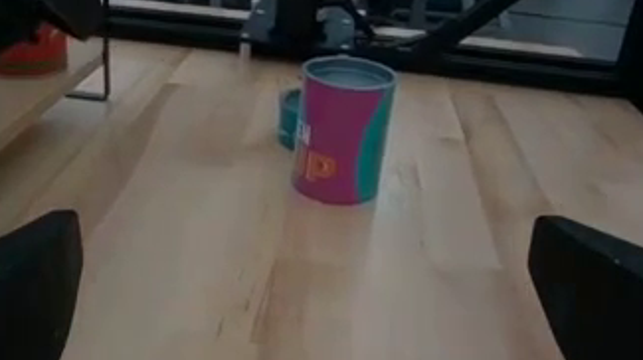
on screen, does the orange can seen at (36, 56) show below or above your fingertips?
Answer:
above
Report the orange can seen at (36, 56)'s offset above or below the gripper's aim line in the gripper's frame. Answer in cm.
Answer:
5.0 cm down
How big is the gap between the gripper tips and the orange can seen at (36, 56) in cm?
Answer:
41.6 cm
